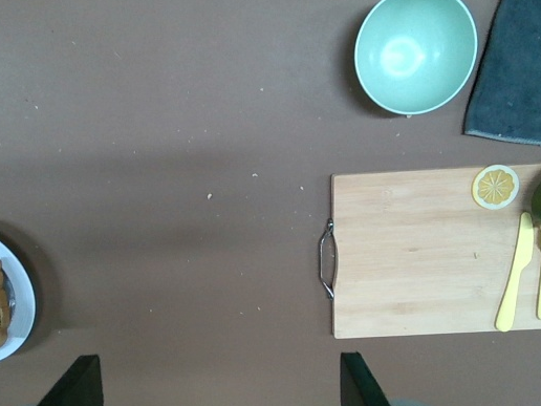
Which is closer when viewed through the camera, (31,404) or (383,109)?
(383,109)

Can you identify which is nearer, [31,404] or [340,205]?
[340,205]

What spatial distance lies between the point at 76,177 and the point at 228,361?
0.342 m

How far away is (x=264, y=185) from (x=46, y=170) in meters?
0.292

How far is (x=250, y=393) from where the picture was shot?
0.614 m

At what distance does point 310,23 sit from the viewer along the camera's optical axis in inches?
19.48

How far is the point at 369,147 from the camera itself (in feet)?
1.745

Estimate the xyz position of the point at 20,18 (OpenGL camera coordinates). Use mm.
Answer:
(-305, 225, -480)

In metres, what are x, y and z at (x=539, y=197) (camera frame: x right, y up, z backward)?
(0.327, 0.006, -0.509)

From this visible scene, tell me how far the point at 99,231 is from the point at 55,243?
67mm

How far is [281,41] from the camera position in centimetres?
49.8

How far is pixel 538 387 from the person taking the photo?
0.623 meters

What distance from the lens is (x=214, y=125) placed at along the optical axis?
51.8 centimetres

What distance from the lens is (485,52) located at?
19.93 inches

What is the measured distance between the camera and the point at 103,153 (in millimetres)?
521

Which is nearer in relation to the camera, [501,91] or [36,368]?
[501,91]

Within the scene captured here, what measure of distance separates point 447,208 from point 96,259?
48.0 centimetres

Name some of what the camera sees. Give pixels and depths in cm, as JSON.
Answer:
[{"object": "plate", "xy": [19, 294], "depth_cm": 53.3}]
